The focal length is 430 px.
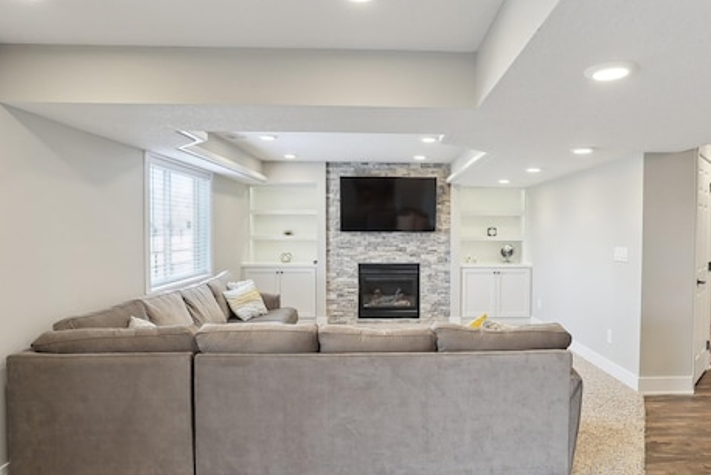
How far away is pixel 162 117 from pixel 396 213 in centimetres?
402

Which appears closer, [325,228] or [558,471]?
[558,471]

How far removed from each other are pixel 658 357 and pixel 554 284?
1.95m

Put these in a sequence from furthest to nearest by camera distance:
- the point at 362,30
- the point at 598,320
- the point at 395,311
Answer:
the point at 395,311, the point at 598,320, the point at 362,30

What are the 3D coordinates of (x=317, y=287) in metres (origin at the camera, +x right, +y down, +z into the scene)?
(-0.54, 0.77, 6.46)

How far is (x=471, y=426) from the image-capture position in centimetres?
228

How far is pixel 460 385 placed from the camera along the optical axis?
2289 millimetres

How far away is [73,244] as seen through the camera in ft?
10.2

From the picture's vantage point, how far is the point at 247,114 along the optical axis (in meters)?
2.68

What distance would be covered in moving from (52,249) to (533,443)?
3151 mm

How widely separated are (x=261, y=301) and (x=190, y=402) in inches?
105

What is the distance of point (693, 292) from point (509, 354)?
2.43 m

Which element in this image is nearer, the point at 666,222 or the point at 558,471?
the point at 558,471

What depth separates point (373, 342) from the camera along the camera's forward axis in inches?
94.2

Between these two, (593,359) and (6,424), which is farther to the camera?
(593,359)

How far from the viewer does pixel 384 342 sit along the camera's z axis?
94.3 inches

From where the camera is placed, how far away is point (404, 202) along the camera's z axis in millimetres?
6343

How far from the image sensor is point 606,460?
8.05 feet

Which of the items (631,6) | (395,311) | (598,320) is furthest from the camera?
(395,311)

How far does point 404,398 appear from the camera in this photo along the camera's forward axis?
7.56ft

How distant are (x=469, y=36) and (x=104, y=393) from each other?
8.78 ft

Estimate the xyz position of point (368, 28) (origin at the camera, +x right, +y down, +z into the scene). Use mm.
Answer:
(77, -1021, 2127)

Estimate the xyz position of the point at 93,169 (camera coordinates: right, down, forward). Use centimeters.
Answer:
(-189, -49, 335)
